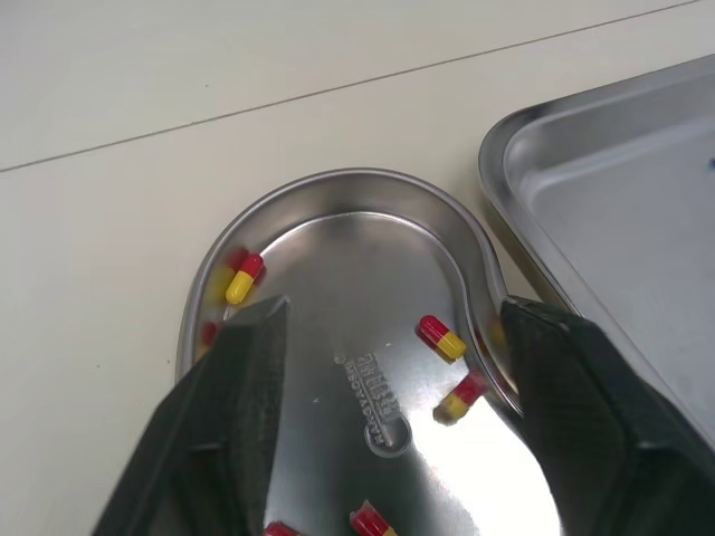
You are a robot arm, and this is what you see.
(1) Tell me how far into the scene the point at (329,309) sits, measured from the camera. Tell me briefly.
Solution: Somewhere near 162 millimetres.
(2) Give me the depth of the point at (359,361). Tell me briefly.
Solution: Looks like 152 millimetres.
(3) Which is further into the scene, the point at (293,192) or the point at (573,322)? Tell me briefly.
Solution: Looks like the point at (293,192).
